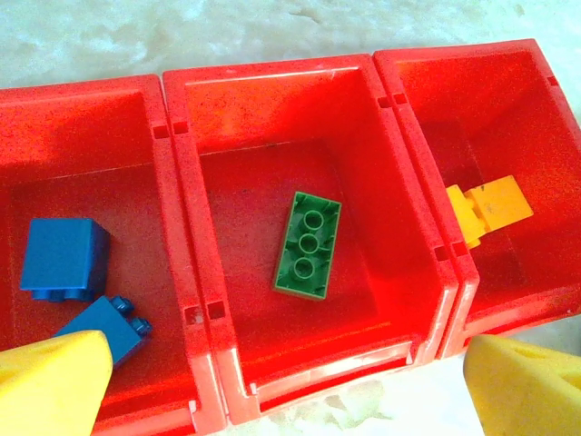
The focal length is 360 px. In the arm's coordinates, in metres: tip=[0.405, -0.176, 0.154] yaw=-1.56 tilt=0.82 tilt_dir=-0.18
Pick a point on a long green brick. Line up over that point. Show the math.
Long green brick: pixel (305, 262)
Where the gripper would land: (242, 349)
Offset right in the image ≈ 0.035 m
Offset up in the image ≈ 0.052 m
Image right, in the arm's axes = (cos(yaw), sin(yaw)) = (cos(-1.56), sin(-1.56)) = (0.011, -1.000)
Image up, in the arm's axes = (-sin(yaw), cos(yaw)) = (1.000, 0.011)
Move = offset right × image right + offset up × image up = 0.035 × (0.011, -1.000) + 0.052 × (1.000, 0.011) = (0.052, -0.034) m
Target = tip + move = (0.405, -0.176) + (0.052, -0.034) = (0.457, -0.210) m
Distance to move = √(0.052² + (-0.034)²) = 0.062 m
Lined up before the move (within 0.02 m)? 0.062 ≥ 0.02, so no
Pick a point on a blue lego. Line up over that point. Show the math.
Blue lego: pixel (67, 250)
Where the gripper would land: (242, 349)
Offset right in the image ≈ -0.099 m
Offset up in the image ≈ 0.049 m
Image right, in the arm's axes = (cos(yaw), sin(yaw)) = (cos(-1.56), sin(-1.56)) = (0.011, -1.000)
Image up, in the arm's axes = (-sin(yaw), cos(yaw)) = (1.000, 0.011)
Move = offset right × image right + offset up × image up = -0.099 × (0.011, -1.000) + 0.049 × (1.000, 0.011) = (0.048, 0.100) m
Target = tip + move = (0.405, -0.176) + (0.048, 0.100) = (0.453, -0.076) m
Distance to move = √(0.048² + 0.100²) = 0.111 m
Lined up before the move (within 0.02 m)? 0.111 ≥ 0.02, so no
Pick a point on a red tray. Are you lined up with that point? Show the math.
Red tray: pixel (483, 108)
Where the gripper would land: (242, 349)
Offset right in the image ≈ 0.169 m
Offset up in the image ≈ 0.172 m
Image right, in the arm's axes = (cos(yaw), sin(yaw)) = (cos(-1.56), sin(-1.56)) = (0.011, -1.000)
Image up, in the arm's axes = (-sin(yaw), cos(yaw)) = (1.000, 0.011)
Move = offset right × image right + offset up × image up = 0.169 × (0.011, -1.000) + 0.172 × (1.000, 0.011) = (0.174, -0.167) m
Target = tip + move = (0.405, -0.176) + (0.174, -0.167) = (0.579, -0.343) m
Distance to move = √(0.174² + (-0.167)²) = 0.241 m
Lined up (within 0.02 m)? 0.241 ≥ 0.02, so no
